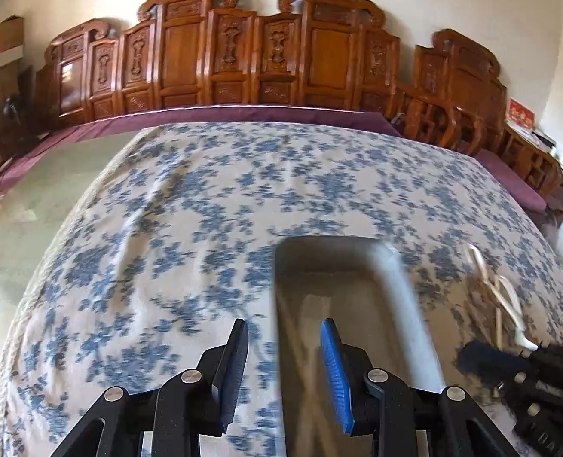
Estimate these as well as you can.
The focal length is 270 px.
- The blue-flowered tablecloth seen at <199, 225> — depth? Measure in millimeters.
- 325 millimeters
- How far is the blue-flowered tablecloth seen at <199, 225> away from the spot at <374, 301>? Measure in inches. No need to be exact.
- 9 inches
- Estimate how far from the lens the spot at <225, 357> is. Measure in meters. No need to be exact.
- 0.09 meters
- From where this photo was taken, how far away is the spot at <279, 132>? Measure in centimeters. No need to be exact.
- 57 centimeters
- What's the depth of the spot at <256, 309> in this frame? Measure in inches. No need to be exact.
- 9 inches
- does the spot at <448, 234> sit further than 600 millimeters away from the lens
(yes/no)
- no
